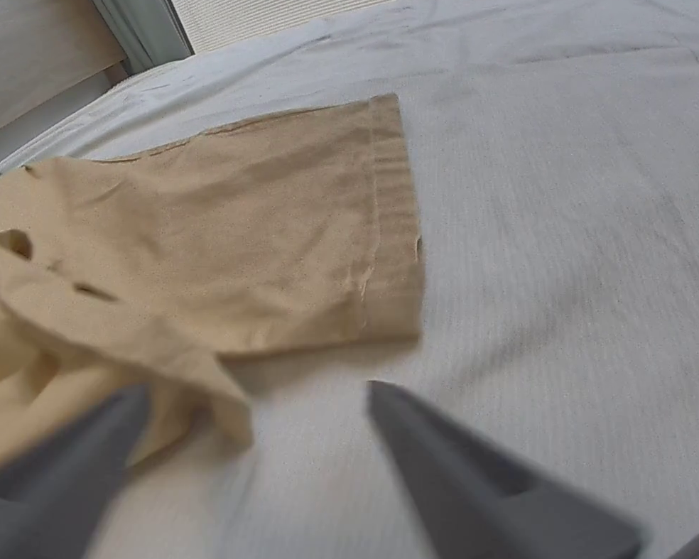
The camera's distance to the point at (508,258) comes out to 15.2cm.
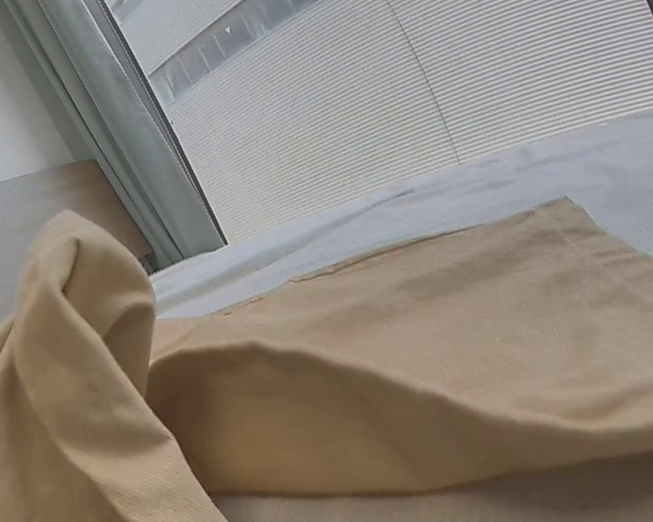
The camera's distance to the point at (399,16) comes out to 102.4cm.
